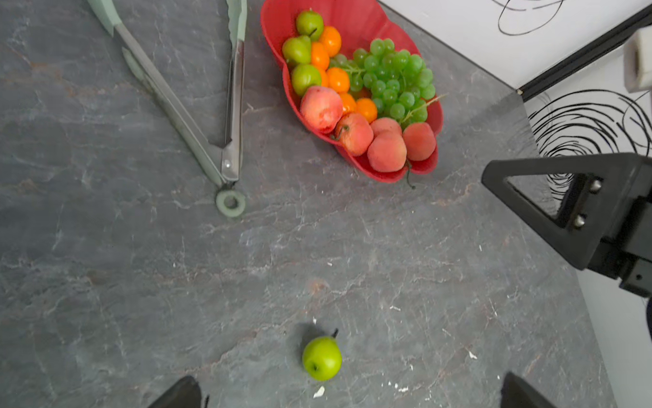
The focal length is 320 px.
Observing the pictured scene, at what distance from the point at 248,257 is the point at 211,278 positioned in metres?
0.033

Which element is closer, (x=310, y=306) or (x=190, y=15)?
(x=310, y=306)

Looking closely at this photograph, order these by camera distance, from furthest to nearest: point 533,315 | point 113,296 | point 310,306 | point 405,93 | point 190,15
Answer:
point 533,315
point 405,93
point 190,15
point 310,306
point 113,296

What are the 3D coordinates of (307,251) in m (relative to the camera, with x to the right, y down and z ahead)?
(-0.016, 0.043, 0.313)

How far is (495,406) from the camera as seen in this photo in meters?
0.382

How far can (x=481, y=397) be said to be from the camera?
37.5 cm

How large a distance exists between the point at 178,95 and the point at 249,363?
218 mm

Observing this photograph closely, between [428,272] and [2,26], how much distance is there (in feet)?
1.406

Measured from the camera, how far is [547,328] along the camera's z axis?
0.501 m

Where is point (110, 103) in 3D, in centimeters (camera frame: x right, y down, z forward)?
(-16.4, -7.2, 26.3)

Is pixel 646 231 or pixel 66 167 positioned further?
pixel 66 167

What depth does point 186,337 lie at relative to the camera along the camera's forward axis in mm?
240

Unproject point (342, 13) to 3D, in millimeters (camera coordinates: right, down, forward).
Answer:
(23, -228, 414)

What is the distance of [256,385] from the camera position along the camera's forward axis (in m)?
0.252

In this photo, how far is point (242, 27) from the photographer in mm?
320

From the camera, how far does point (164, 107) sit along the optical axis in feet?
0.890

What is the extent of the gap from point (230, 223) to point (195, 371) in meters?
0.106

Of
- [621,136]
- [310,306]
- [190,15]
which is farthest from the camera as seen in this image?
[621,136]

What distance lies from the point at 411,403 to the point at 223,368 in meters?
0.195

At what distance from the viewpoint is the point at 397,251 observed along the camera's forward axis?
37.5cm

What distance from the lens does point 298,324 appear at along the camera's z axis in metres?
0.285

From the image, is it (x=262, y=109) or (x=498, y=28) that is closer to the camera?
(x=262, y=109)

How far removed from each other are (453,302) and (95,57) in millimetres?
430
